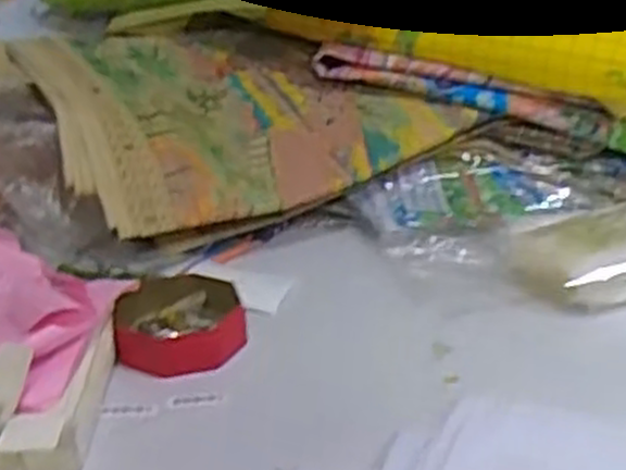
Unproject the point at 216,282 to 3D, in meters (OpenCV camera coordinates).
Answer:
(-0.089, 0.044, 0.803)

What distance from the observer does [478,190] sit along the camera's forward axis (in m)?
0.956

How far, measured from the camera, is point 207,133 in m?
0.952

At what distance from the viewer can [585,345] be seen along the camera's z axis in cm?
74.6

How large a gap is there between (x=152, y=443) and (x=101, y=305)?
0.130 meters

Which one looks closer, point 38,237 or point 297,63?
point 38,237

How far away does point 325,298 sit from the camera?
33.04 inches

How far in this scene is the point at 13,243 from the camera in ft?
2.708

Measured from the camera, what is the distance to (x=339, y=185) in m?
0.942

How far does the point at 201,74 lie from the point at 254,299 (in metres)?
0.333

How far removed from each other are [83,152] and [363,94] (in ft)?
1.122

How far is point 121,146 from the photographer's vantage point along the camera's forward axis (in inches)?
33.82

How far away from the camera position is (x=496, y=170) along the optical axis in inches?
39.23

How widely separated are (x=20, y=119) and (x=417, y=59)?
447 mm

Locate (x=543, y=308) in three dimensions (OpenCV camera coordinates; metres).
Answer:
(0.206, 0.065, 0.784)

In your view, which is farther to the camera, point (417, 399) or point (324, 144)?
point (324, 144)

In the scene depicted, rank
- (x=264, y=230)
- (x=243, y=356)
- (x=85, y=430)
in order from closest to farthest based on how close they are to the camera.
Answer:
1. (x=85, y=430)
2. (x=243, y=356)
3. (x=264, y=230)

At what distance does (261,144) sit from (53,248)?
0.255 meters

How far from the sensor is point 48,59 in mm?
942

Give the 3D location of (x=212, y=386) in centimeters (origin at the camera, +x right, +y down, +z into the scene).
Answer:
(-8.3, 12.4, 71.3)

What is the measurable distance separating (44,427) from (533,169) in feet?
2.052

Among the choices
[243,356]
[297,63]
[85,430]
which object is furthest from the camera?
[297,63]

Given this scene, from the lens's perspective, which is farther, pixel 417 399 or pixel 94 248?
pixel 94 248
